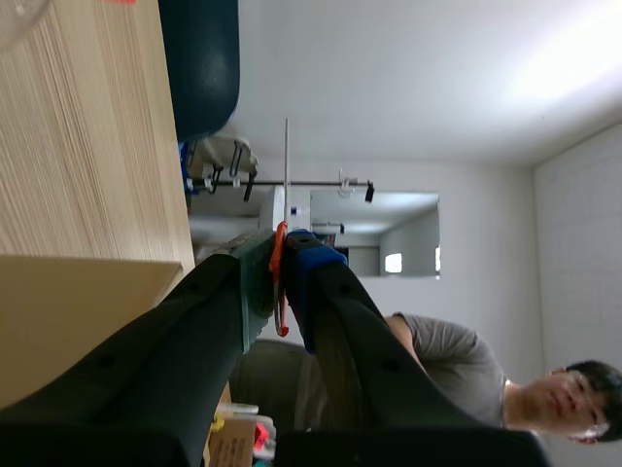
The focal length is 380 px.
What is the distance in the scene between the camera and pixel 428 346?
0.818 meters

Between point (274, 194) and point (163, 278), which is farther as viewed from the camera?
point (274, 194)

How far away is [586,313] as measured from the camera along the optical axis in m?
2.051

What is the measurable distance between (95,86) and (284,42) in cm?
121.3

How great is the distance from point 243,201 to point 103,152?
2152 mm

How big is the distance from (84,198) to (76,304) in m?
0.149

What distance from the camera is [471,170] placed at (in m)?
2.533

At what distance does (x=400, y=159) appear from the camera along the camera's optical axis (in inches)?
97.93

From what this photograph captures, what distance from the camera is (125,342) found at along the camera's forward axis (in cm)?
6.7

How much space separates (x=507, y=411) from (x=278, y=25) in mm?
1308

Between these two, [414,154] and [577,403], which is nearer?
[577,403]

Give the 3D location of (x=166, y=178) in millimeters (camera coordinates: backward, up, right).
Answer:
(-460, 64, -183)

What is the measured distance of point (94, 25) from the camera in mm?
300

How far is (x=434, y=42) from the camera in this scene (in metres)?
1.351

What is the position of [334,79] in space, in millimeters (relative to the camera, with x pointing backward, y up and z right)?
(-1599, 640, 75)

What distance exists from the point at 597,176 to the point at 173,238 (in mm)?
2258

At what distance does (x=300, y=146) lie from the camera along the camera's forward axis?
2.319 m

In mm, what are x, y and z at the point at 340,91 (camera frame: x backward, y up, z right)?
(-1695, 621, 105)

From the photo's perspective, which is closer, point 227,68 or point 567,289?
point 227,68

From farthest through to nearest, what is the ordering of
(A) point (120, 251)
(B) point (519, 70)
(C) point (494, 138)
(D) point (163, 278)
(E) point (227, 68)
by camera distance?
(C) point (494, 138) > (B) point (519, 70) > (E) point (227, 68) > (A) point (120, 251) > (D) point (163, 278)

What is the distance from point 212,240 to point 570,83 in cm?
197.6

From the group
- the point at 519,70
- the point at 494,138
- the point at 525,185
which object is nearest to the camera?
the point at 519,70

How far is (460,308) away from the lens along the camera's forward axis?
245.6cm
